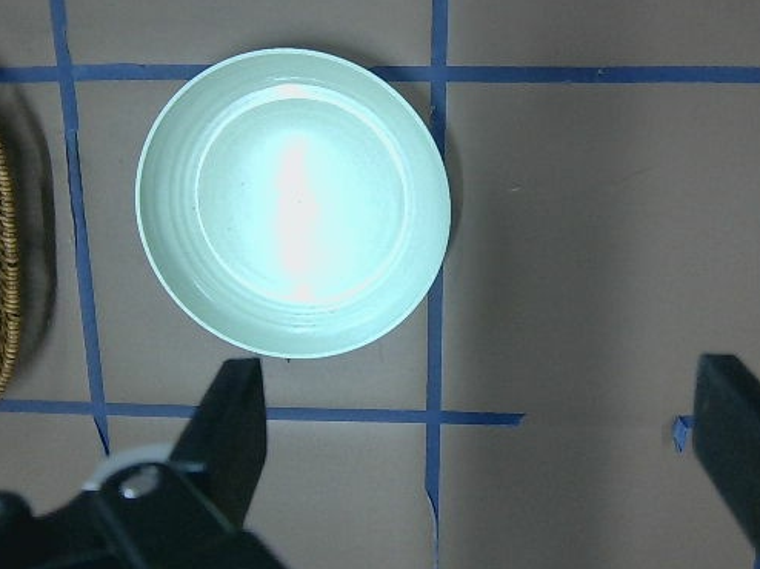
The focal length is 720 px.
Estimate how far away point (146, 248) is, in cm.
45.1
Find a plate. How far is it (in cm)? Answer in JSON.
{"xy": [293, 202], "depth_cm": 46.4}
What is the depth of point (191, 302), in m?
0.464
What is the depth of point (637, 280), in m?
0.472
